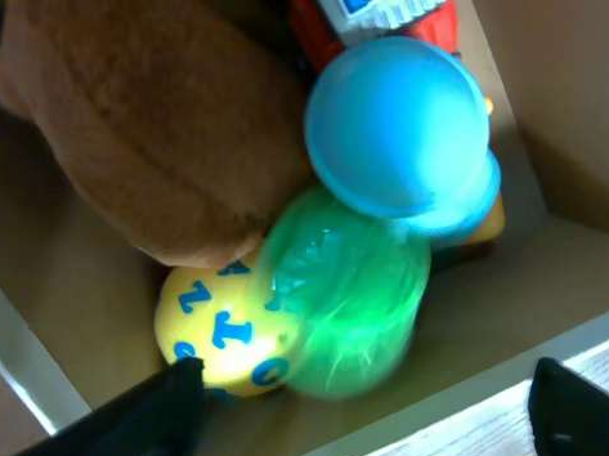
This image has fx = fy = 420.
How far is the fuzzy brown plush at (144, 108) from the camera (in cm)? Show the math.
True size ≈ 6.2 cm
Edge pixels: (73, 183), (227, 23)
Size in pixels = √((227 - 73)² + (183 - 23)²) = 222 px
Depth = focal length · true size / size in pixels = 420 · 6.2 / 222 = 11.7 cm
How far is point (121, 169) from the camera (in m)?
0.112
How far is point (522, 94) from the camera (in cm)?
18.3
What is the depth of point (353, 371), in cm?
13.8
